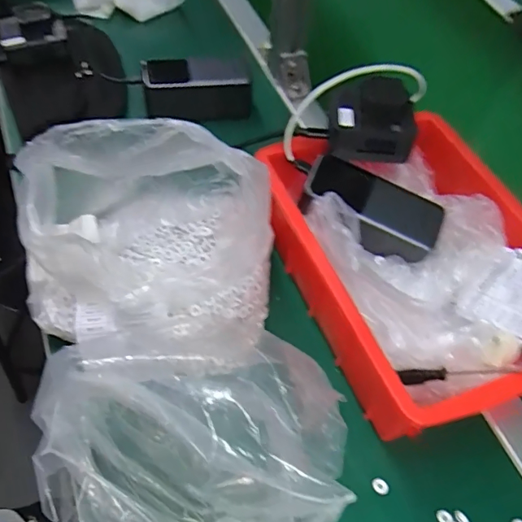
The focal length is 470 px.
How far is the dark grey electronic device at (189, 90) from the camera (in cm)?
57.4
